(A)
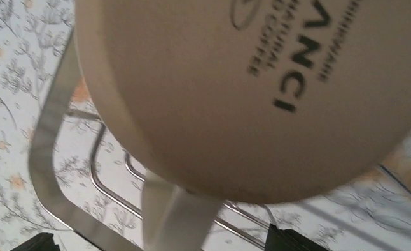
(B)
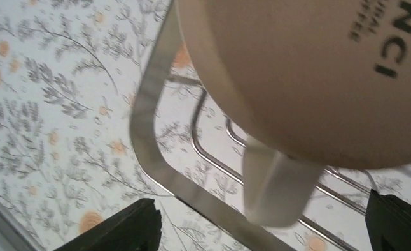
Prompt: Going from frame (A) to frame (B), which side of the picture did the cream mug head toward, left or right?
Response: right

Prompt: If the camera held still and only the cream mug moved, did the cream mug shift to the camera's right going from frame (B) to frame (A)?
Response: no

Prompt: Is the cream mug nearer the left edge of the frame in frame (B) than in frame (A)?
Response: no

